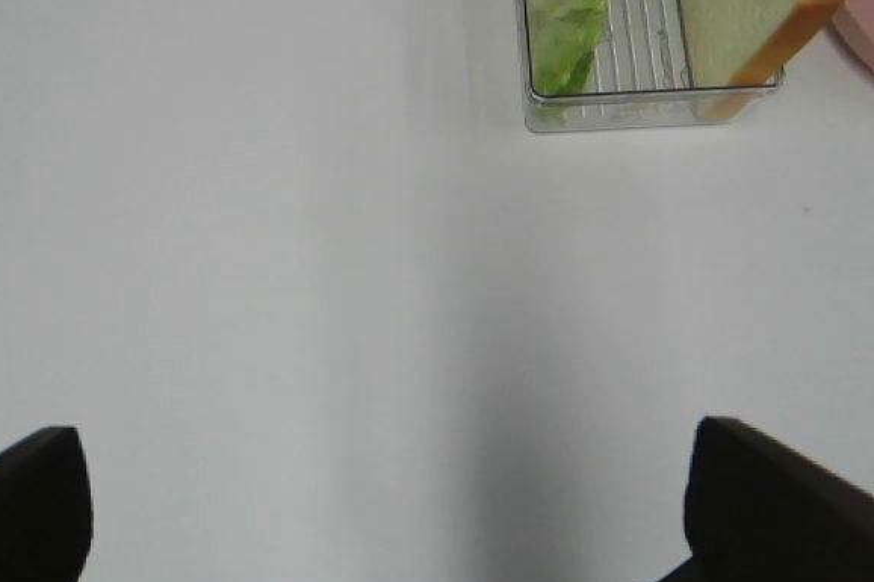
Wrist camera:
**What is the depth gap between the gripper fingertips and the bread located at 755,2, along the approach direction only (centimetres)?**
29.5 centimetres

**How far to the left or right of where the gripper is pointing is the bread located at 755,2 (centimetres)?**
right: 18.7 centimetres

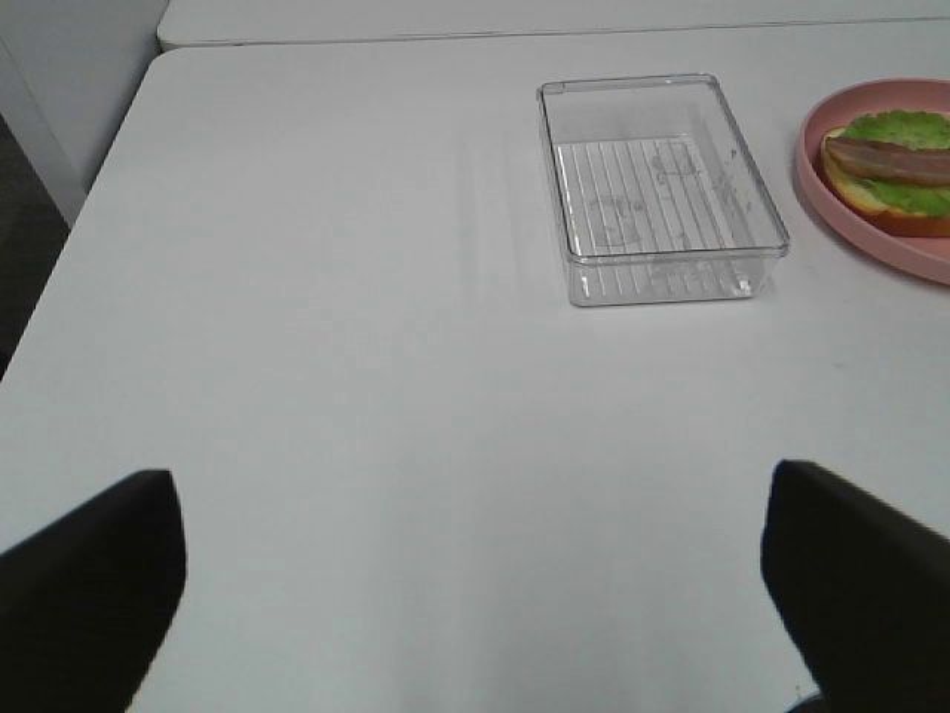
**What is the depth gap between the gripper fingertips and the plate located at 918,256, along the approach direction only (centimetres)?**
33.9 centimetres

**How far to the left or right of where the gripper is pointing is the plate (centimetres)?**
right: 28.2 centimetres

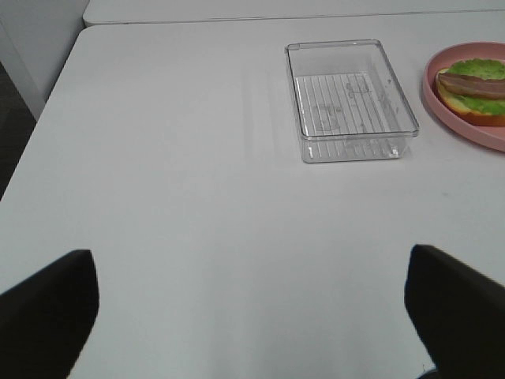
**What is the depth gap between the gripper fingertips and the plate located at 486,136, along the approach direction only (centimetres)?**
33.8 centimetres

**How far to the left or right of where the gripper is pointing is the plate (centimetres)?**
right: 27.9 centimetres

